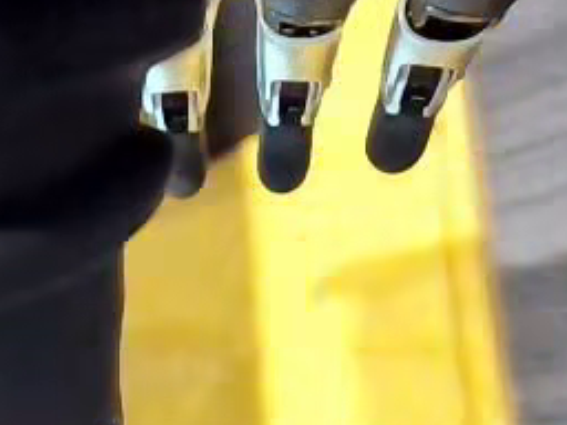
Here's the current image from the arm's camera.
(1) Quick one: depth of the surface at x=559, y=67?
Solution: about 0.632 m
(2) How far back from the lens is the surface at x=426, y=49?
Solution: about 0.162 m
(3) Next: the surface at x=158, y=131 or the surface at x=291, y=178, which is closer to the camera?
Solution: the surface at x=158, y=131
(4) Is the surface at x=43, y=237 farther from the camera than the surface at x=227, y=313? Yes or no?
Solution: no
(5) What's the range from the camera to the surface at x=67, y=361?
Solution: about 0.067 m
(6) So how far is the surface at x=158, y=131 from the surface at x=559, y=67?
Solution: about 0.616 m
